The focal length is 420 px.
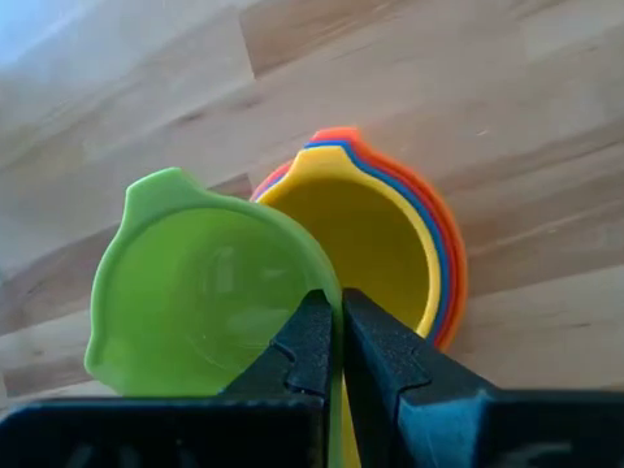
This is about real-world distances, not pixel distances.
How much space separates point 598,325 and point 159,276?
0.17 meters

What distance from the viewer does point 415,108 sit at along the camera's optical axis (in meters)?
0.19

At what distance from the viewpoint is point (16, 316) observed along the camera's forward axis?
0.936ft

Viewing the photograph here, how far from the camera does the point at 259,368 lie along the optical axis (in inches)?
2.55

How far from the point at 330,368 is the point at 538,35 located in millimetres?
169

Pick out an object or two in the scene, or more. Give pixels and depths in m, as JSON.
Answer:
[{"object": "green cup", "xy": [203, 306], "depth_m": 0.128}]

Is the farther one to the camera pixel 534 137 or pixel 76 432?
pixel 534 137

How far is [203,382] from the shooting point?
0.12 metres

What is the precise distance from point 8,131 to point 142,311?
0.817 ft

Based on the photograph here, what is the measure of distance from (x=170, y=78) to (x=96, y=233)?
0.346 ft

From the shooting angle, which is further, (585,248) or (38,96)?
(38,96)

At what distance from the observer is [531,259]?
176mm

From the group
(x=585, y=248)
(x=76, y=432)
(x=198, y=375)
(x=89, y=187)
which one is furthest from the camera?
(x=89, y=187)

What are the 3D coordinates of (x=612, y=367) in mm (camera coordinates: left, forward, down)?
(-117, 167, 52)

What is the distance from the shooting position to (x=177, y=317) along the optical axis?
12.7 centimetres

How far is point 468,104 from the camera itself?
0.599 ft

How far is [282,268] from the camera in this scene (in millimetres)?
123

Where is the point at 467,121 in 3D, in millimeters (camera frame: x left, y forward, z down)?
(-66, 183, -48)
